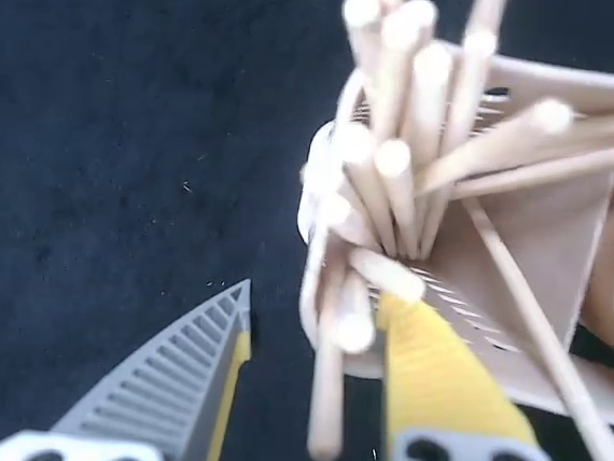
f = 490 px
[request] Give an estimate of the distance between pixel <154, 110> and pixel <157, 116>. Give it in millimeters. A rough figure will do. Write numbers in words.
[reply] Four millimetres
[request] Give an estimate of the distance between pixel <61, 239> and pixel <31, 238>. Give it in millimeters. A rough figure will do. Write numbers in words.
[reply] Seventeen millimetres
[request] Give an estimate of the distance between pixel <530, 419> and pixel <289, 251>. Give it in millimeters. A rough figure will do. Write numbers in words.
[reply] One hundred sixty-eight millimetres
